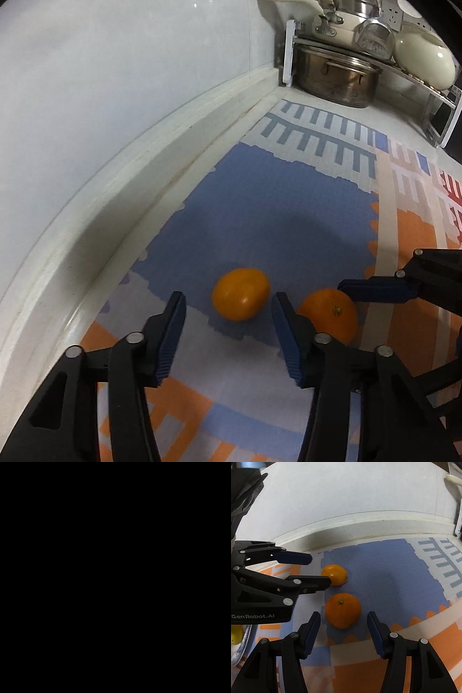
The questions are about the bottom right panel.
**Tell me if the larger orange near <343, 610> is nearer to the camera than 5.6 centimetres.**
no

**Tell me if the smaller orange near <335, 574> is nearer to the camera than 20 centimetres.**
yes

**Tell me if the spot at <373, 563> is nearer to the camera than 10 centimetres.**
no

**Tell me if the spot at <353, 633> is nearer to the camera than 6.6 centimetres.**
no

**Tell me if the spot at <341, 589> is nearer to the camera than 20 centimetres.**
yes

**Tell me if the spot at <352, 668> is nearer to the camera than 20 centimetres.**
yes

